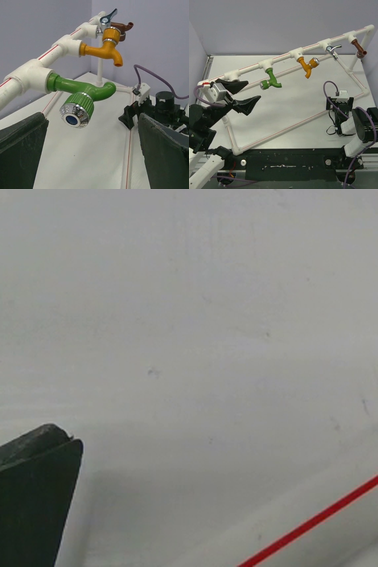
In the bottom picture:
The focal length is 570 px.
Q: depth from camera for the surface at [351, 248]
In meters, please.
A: about 0.228 m
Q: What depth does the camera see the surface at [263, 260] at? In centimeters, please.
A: about 22.1 cm
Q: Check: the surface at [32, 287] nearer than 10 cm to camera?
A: no
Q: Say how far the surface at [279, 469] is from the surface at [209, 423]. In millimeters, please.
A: about 28 mm
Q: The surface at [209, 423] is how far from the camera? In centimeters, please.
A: about 18.9 cm
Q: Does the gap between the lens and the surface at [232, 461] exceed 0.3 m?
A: no
